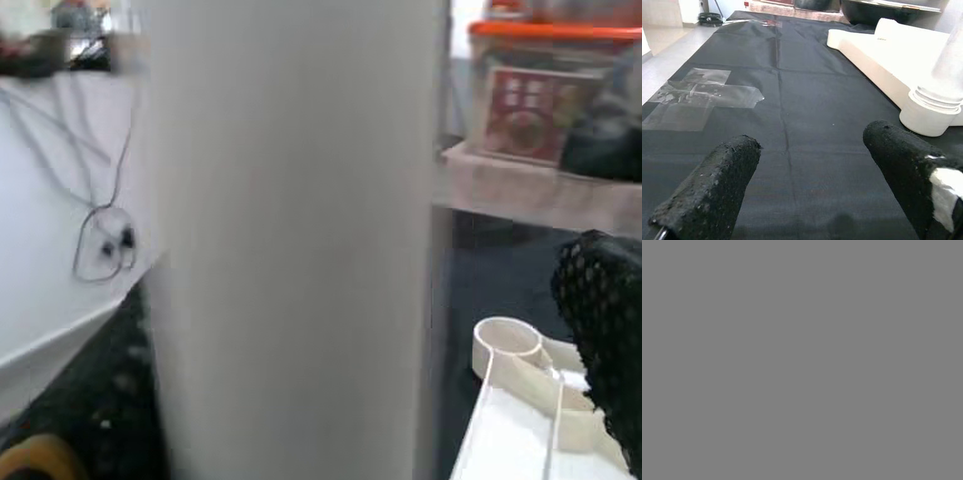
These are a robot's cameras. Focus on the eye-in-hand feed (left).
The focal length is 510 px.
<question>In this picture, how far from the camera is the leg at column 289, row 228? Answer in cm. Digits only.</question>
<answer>6.4</answer>
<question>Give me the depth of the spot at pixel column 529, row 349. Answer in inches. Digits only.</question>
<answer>14.7</answer>
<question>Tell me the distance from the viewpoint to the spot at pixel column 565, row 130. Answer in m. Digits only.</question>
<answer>0.887</answer>
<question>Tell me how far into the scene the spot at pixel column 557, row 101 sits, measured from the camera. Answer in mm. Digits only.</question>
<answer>878</answer>
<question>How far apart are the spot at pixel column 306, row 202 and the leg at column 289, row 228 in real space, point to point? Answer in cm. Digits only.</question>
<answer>0.4</answer>
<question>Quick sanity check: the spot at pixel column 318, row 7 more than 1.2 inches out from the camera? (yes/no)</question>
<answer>Yes.</answer>
